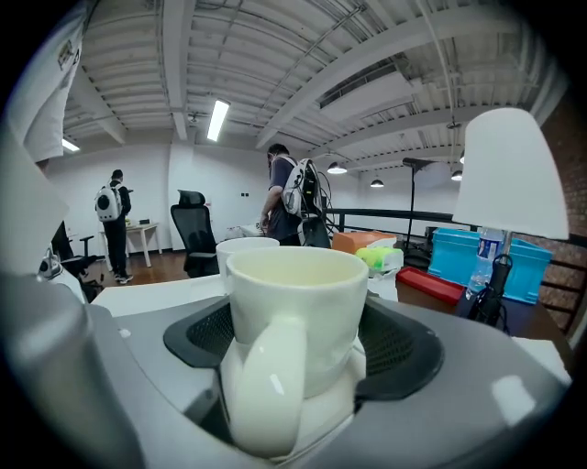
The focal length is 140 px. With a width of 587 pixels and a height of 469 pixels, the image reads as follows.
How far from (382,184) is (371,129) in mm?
2560

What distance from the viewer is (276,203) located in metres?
0.916

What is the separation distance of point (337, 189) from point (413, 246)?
15.961 ft

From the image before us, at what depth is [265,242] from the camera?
8.04 inches

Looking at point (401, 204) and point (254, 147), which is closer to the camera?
point (254, 147)

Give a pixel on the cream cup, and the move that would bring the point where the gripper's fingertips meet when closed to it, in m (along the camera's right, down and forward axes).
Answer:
(295, 293), offset (0.007, -0.030, -0.057)

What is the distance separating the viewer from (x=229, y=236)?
331.2cm

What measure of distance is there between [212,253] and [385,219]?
15.896 feet

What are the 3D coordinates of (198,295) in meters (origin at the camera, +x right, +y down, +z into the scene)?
(-0.142, 0.094, 0.171)

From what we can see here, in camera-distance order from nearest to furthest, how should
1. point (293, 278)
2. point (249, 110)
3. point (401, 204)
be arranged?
1. point (293, 278)
2. point (249, 110)
3. point (401, 204)

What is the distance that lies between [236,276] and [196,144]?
4377mm

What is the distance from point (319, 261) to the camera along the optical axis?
9.9 cm

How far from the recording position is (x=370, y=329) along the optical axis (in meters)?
0.065

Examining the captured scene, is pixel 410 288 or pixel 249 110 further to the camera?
pixel 249 110

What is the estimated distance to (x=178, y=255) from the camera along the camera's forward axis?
8.835 ft

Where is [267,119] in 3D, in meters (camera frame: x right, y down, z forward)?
(-0.633, -2.617, 2.672)

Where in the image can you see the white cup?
[240,245]

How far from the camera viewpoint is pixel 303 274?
3.98 inches

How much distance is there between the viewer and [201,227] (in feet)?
4.220
